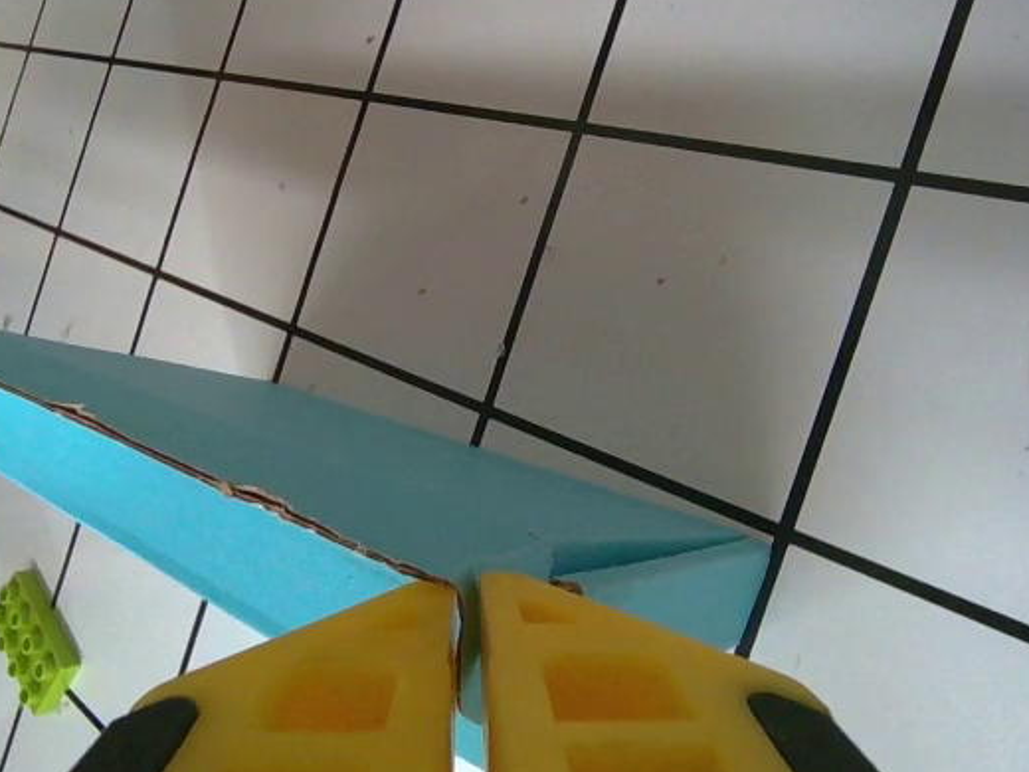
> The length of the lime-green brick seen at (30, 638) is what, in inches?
2.6 in
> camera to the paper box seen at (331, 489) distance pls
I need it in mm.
120 mm
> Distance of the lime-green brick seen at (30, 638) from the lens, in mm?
368 mm
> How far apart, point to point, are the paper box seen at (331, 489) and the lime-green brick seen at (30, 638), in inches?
13.0 in
